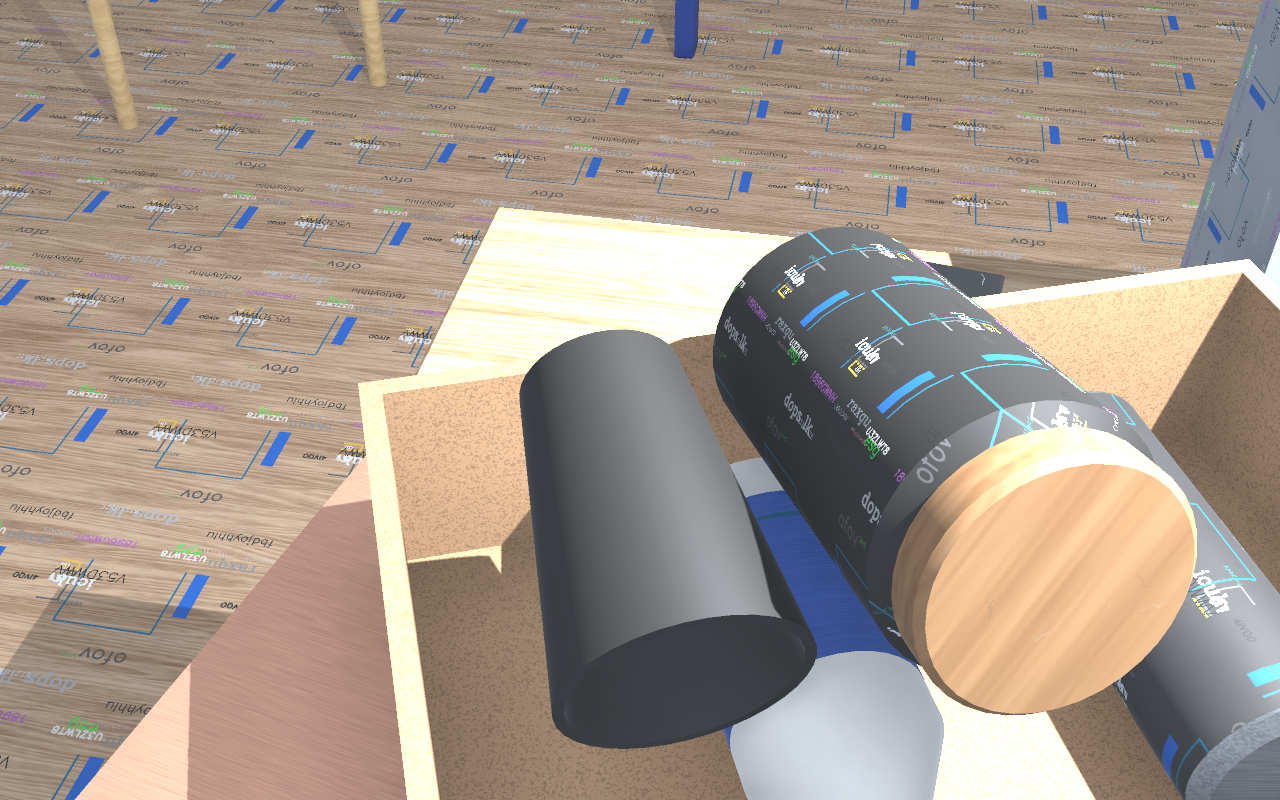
distance camera to pixel (1157, 451) = 42.3 cm.
farther from camera (pixel (1207, 262) vs pixel (1260, 794)) = Pixel (1207, 262).
the cup located at (648, 553) distance to camera = 31.7 cm.
deeper of the jar located at (954, 474) and pixel (759, 515) = Pixel (759, 515).
pixel (999, 601) distance to camera = 28.8 cm.
larger camera distance pixel (1058, 789) or pixel (1231, 280) = Pixel (1231, 280).
